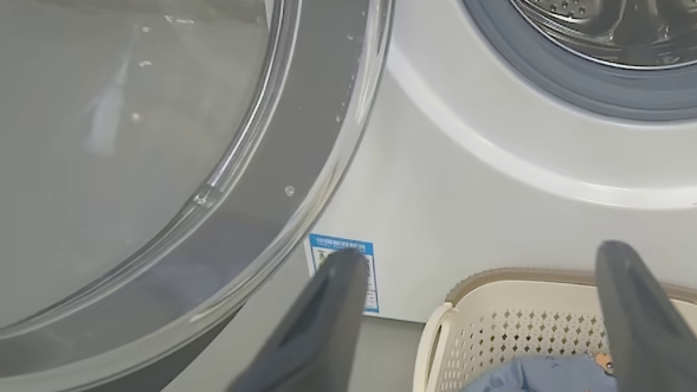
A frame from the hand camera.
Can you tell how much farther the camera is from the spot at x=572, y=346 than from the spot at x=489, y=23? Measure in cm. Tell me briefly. By about 13.9 centimeters.
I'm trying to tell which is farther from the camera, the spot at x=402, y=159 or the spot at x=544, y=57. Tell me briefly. The spot at x=402, y=159 is the farther one.
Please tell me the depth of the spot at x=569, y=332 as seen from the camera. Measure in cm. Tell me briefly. Maybe 54.8 centimeters.
